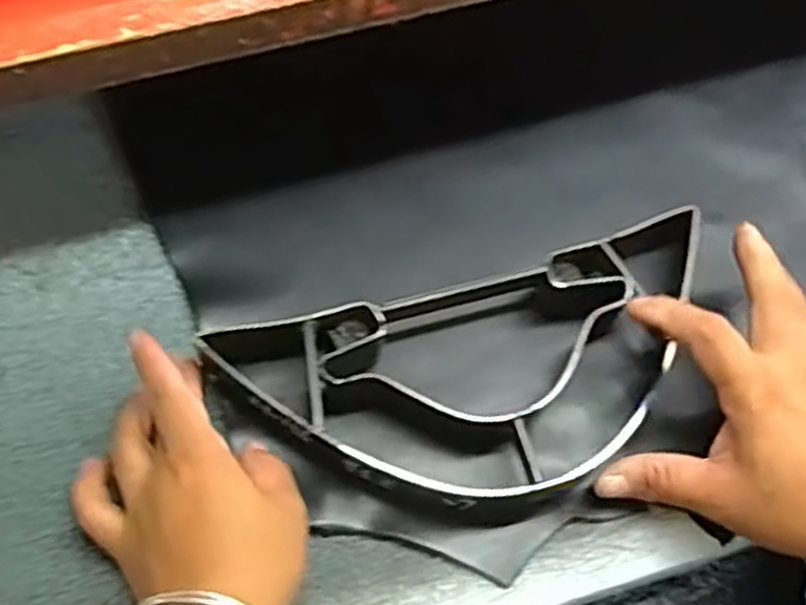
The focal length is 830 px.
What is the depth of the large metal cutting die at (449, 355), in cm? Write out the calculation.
Opposite edges: (203, 365), (699, 235)
Physical size ≈ 26.0 cm
Size in the image = sqrt((699 - 203)^2 + (365 - 235)^2) = 513 px
Depth = focal length * physical size / size in the image = 830 * 26.0 / 513 = 42.1 cm
